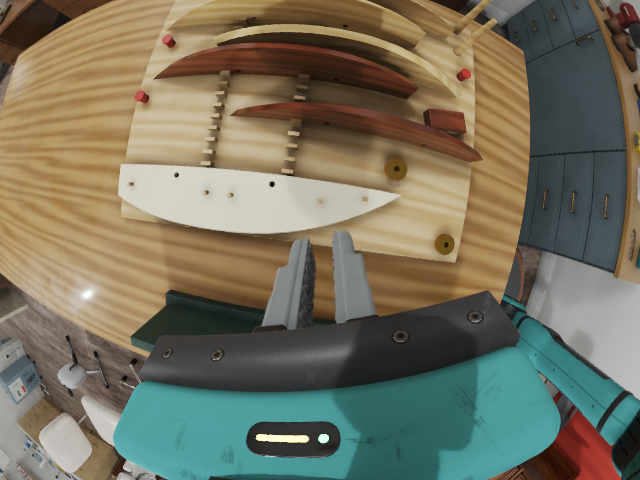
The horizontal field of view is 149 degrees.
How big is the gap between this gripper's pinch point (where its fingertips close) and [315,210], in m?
0.101

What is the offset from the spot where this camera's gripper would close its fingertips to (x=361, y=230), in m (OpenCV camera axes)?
(0.043, -0.016, 0.115)

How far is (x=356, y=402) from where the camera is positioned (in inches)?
1.65

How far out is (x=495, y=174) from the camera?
27.1 cm

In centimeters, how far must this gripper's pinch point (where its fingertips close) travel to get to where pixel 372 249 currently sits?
13.2

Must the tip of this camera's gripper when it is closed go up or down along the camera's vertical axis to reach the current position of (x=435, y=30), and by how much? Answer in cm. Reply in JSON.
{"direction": "up", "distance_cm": 28.1}

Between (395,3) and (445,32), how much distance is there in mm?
80

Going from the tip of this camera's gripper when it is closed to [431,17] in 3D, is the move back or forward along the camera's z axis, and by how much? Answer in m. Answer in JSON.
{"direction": "forward", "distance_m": 0.040}

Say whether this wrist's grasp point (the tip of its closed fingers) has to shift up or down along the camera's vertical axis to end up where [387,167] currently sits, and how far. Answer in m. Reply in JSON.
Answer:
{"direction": "up", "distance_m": 0.082}

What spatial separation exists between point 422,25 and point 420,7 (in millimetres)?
36

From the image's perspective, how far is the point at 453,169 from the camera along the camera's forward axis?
260 millimetres

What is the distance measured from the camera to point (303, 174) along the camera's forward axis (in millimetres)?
254

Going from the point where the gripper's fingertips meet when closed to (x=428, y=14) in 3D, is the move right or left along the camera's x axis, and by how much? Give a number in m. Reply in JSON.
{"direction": "right", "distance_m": 0.129}

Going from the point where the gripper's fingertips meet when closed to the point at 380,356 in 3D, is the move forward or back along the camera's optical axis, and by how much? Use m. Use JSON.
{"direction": "back", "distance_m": 0.101}

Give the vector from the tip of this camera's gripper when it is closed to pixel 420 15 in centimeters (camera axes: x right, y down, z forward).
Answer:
(12.1, -28.1, 4.3)

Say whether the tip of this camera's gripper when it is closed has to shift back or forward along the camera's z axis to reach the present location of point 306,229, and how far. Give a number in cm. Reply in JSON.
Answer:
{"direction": "forward", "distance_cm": 11.2}

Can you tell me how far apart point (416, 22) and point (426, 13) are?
0.96 inches

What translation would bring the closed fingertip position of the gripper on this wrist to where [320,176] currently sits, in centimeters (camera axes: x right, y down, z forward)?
(-0.2, -7.3, 10.3)

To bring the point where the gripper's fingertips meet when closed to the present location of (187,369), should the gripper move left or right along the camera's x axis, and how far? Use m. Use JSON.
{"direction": "left", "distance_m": 0.041}

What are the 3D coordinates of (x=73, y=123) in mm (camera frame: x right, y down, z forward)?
(-397, -188, 221)
